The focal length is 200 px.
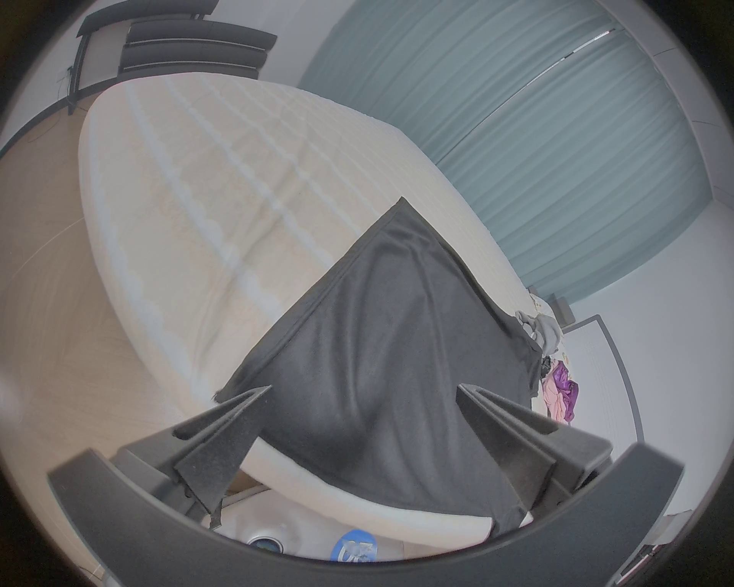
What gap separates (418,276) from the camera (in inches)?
11.03

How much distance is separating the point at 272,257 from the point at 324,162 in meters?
0.22

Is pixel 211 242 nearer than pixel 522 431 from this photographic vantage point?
No

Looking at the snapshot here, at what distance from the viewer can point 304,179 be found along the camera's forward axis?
237mm

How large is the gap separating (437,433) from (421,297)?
16.7 centimetres

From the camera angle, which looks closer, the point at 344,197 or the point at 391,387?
the point at 391,387

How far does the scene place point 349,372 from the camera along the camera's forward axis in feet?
0.51

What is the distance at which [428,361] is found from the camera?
0.22 m

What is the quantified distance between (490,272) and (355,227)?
0.56m

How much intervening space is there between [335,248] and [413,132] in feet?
5.39

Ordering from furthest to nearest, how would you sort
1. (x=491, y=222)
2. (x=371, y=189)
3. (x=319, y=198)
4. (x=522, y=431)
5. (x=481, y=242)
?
(x=491, y=222)
(x=481, y=242)
(x=371, y=189)
(x=319, y=198)
(x=522, y=431)

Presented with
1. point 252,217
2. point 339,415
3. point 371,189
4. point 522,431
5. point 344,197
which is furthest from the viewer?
point 371,189

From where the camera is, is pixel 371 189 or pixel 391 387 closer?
pixel 391 387

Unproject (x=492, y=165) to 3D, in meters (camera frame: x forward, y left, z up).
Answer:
(1.134, -0.919, 0.935)

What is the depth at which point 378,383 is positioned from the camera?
0.543 ft

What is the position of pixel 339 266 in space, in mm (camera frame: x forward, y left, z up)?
(205, 28, 28)

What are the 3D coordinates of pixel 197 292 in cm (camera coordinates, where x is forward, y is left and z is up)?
(11.6, 12.1, 0.1)

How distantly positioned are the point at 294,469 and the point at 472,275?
17.28 inches

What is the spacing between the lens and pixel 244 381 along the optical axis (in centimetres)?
11.1

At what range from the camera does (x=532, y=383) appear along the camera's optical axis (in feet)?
1.35

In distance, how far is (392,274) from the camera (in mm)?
246

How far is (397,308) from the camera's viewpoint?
0.734 feet

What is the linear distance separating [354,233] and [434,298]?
0.15 meters
